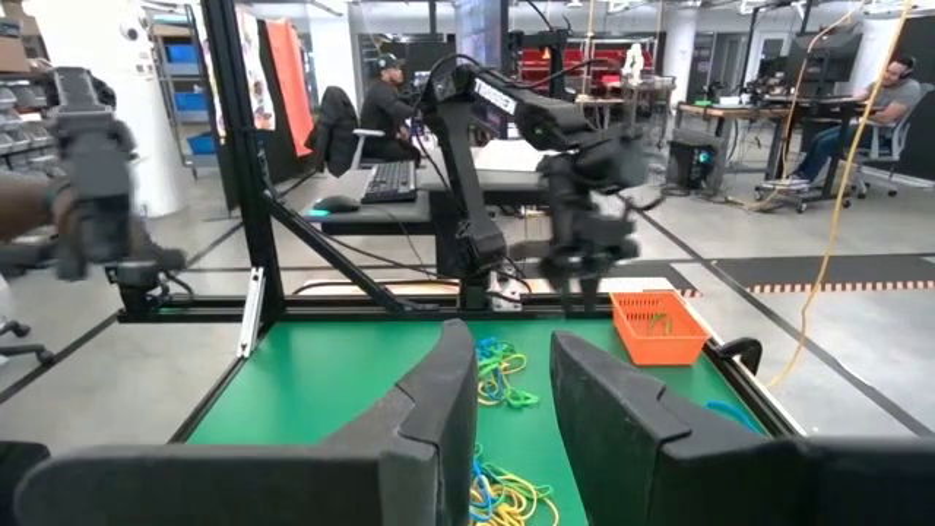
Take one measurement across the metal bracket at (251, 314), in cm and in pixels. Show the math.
Real span ≈ 14.7 cm
Edge pixels: (244, 356), (259, 267)
Apparent span = sqrt((259 - 244)^2 + (356 - 267)^2) = 90 px
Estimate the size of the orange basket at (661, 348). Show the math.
Real span ≈ 12.7 cm
Edge pixels: (617, 328), (701, 328)
Apparent span = 701 - 617 = 84 px
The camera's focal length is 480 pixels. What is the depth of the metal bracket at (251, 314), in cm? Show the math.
Distance from the camera = focal length * real span / apparent span = 480 * 14.7 / 90 = 78.4 cm
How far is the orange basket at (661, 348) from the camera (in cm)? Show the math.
Distance from the camera = focal length * real span / apparent span = 480 * 12.7 / 84 = 72.6 cm
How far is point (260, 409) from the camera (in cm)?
62.1
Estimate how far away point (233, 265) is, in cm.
306.4
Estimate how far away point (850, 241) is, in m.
3.457
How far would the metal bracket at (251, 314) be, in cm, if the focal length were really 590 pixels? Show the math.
Distance from the camera = focal length * real span / apparent span = 590 * 14.7 / 90 = 96.4 cm
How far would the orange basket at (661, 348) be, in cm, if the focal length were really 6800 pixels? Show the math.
Distance from the camera = focal length * real span / apparent span = 6800 * 12.7 / 84 = 1028.1 cm
